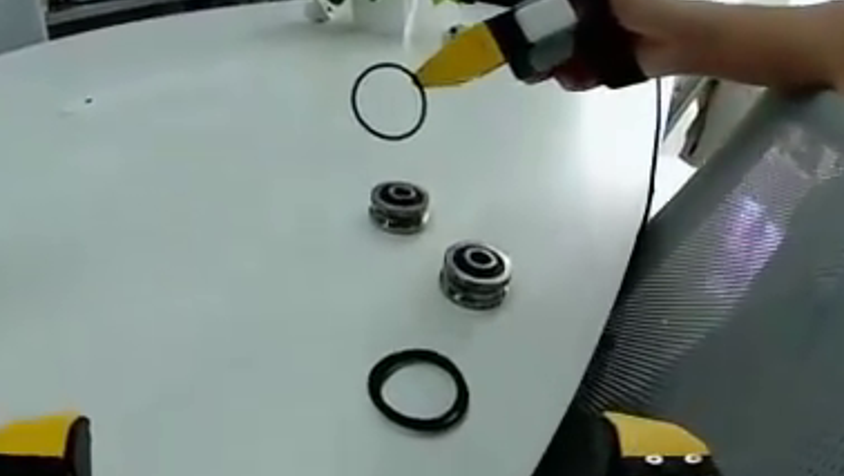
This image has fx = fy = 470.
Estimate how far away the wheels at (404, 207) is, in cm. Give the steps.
Real size ~ 3.9 cm
Edges: (369, 207), (427, 207)
Size in the image = 427 - 369 = 58 px
Distance = focal length * real size / size in the image = 470 * 3.9 / 58 = 31.6 cm
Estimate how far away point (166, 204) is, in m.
0.33
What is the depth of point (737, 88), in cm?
68.1
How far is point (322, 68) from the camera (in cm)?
68.4
